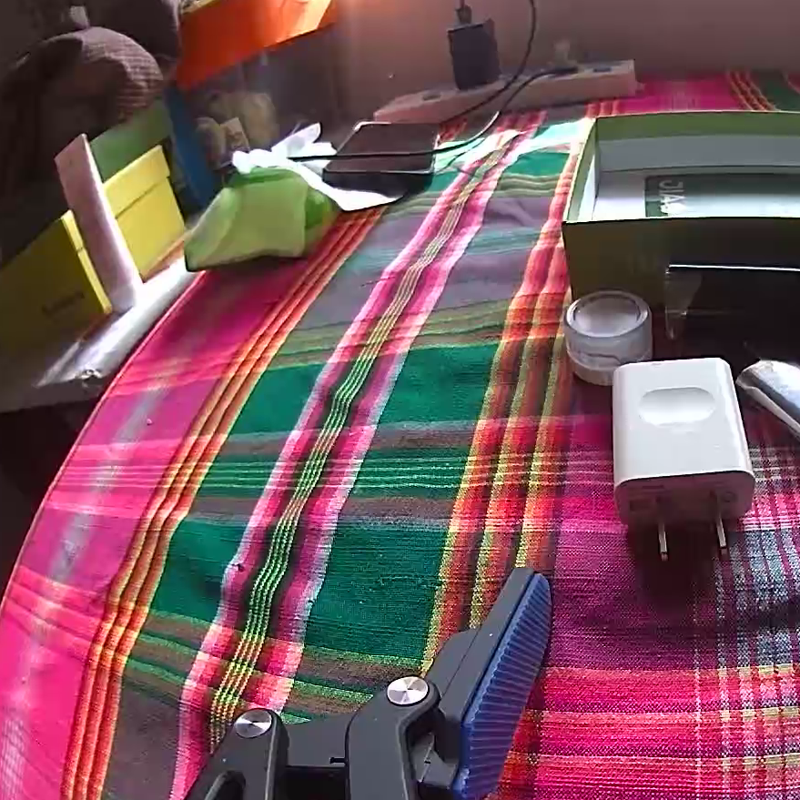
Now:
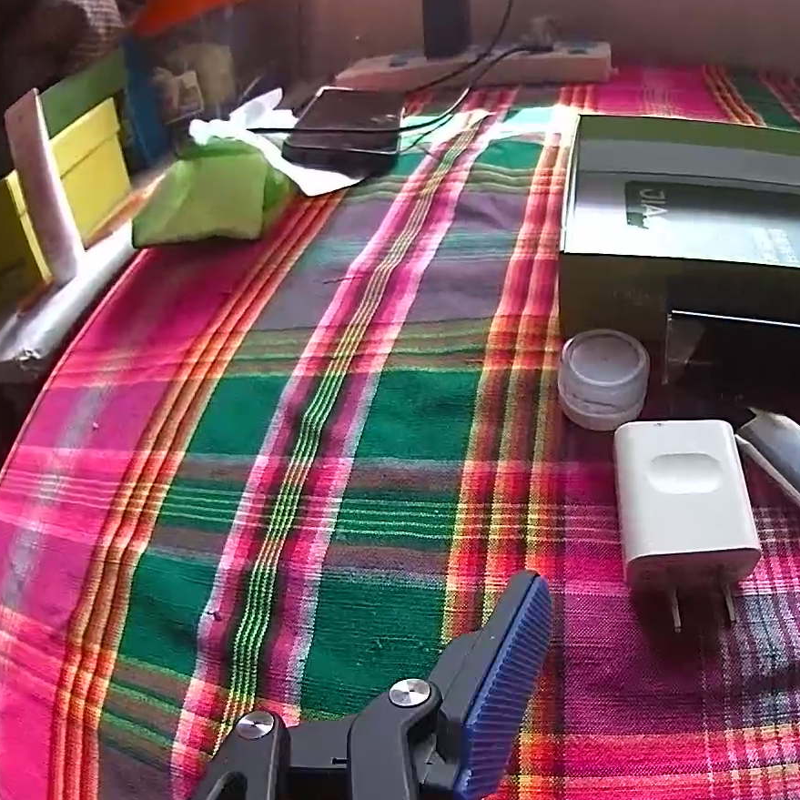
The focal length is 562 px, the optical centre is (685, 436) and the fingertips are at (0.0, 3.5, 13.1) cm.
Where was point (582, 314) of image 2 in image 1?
[588, 281]
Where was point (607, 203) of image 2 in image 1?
[627, 195]
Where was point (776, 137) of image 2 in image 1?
[789, 121]
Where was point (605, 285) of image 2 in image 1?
[611, 254]
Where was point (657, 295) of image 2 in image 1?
[661, 259]
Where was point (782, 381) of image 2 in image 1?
[791, 331]
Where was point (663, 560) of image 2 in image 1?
[651, 485]
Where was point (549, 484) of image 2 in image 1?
[555, 434]
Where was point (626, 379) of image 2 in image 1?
[627, 331]
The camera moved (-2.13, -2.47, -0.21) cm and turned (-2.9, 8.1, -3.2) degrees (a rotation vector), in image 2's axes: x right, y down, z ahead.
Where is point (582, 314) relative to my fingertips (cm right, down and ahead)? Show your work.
In image 1: (588, 281)
Lens distortion: small
Without the rotation = (588, 281) rotated by (2.9, -8.1, 3.2) degrees = (512, 236)
Shift in y = 236 - 314 = -78 px
Pixels from centre = 236 - 436 = -200 px
Depth = (focal length * move down - pixels from centre * move ahead) / shift = (562 * (-2.47) - (-200) * (-0.21)) / (-78) = (-1388.14 - 42) / (-78) = -1430.14 / (-78) = 18.3 cm
Right of the camera ~ -3.5 cm
Down from the camera ~ -4.1 cm
From the fingertips = (right, down, depth) - fingertips = (-3.5, -4.1, 18.3) - (0.0, 3.5, 13.1) = (-3.5, -7.6, 5.2) cm
Between the fingers? no
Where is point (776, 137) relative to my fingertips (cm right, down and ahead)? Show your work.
In image 1: (789, 121)
Lens distortion: too large to triangulate
Depth ~ 27.7 cm
Right of the camera ~ 5.1 cm
Down from the camera ~ -16.6 cm
From the fingertips = (right, down, depth) - fingertips = (5.1, -16.6, 27.7) - (0.0, 3.5, 13.1) = (5.1, -20.1, 14.6) cm
Between the fingers? no
